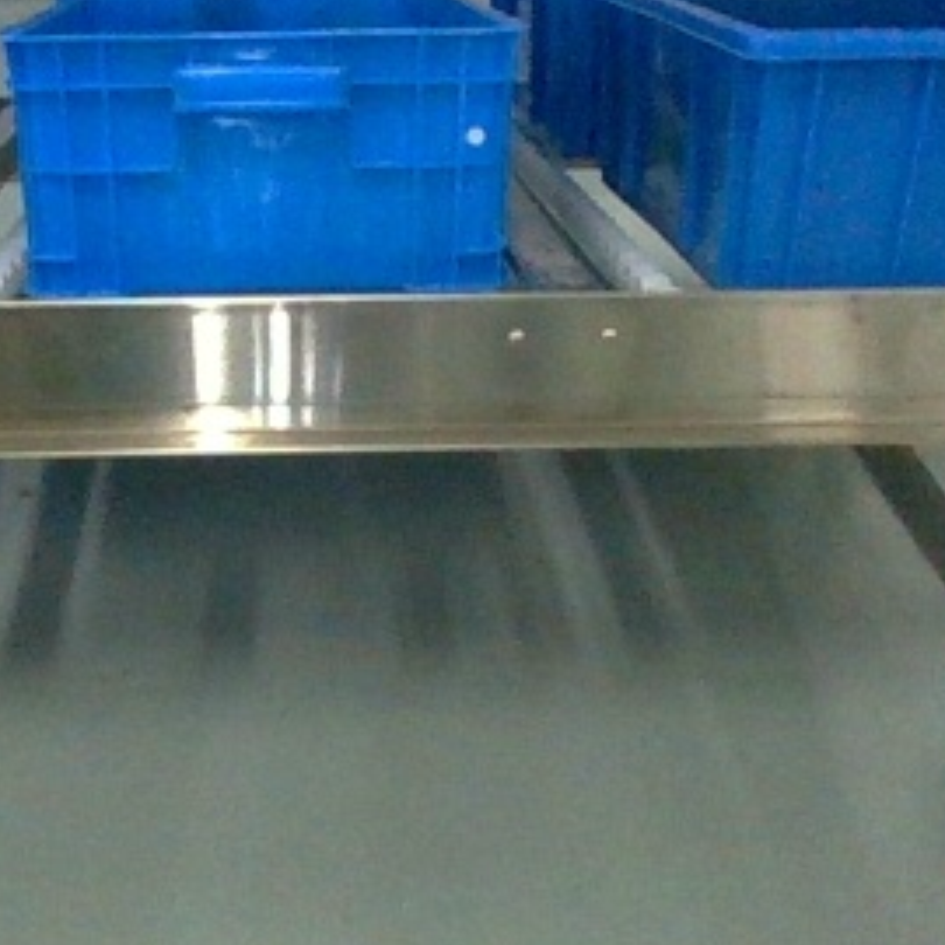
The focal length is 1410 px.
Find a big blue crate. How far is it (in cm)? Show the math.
Pixel: (236, 138)
Edge pixels: (24, 142), (510, 133)
Span in pixels = sqrt((510 - 24)^2 + (142 - 133)^2) = 486 px
Physical span: about 31.8 cm
Depth = focal length * physical span / span in pixels = 1410 * 31.8 / 486 = 92.3 cm
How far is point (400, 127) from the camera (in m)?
0.907
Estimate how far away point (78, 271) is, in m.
0.962
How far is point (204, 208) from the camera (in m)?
0.936
